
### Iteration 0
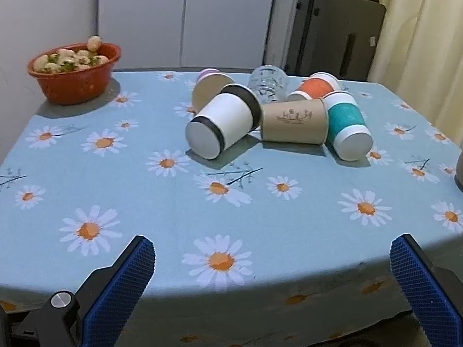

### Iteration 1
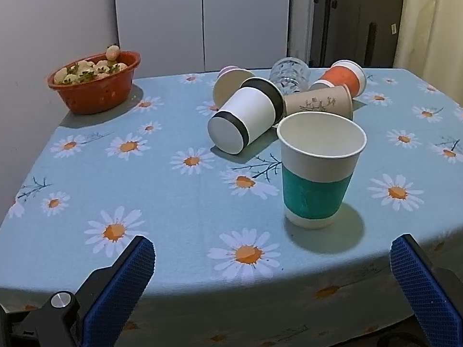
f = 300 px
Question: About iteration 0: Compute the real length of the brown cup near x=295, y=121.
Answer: About 0.091 m, I think.

